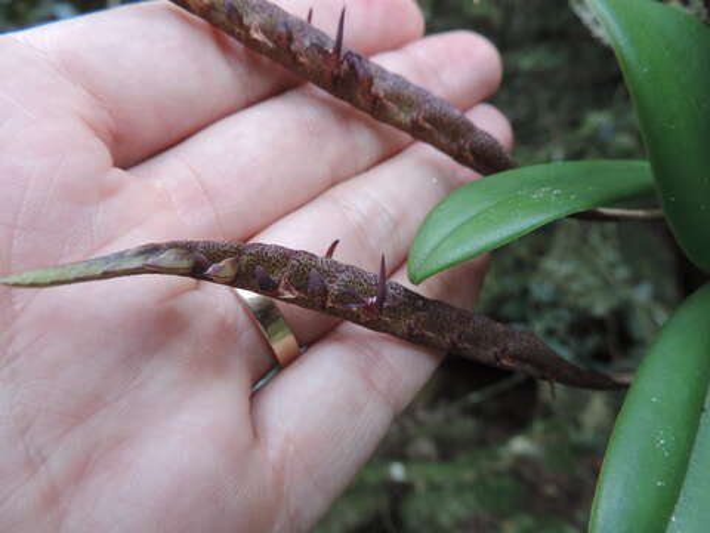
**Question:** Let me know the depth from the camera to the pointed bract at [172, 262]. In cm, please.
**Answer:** 15.3 centimetres

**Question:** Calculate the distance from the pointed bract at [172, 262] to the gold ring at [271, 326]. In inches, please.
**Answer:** 1.4 inches

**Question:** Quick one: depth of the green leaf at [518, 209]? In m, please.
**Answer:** 0.169 metres

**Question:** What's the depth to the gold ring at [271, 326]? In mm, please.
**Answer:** 183 millimetres

